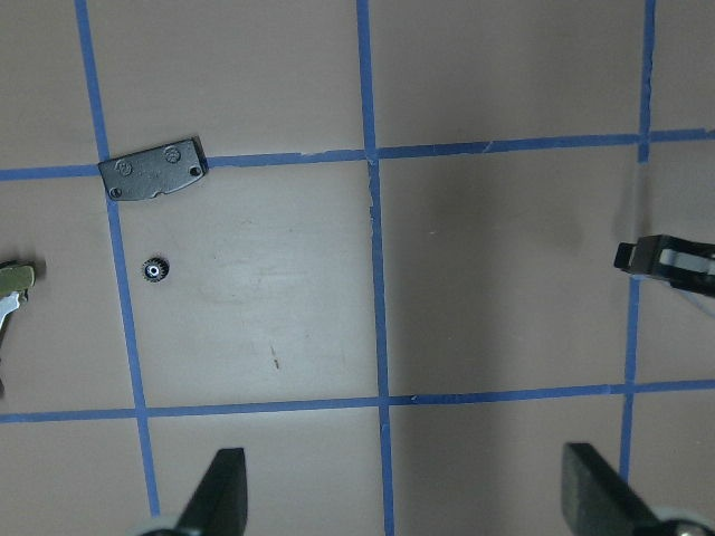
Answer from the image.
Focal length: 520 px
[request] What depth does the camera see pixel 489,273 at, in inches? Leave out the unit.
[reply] 19.1
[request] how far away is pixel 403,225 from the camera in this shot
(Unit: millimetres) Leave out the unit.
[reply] 476
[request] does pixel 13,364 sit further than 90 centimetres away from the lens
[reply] No
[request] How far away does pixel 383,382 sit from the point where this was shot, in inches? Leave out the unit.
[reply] 20.0
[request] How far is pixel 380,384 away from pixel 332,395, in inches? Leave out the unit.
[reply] 1.9
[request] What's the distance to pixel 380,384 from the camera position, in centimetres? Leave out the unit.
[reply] 50.9
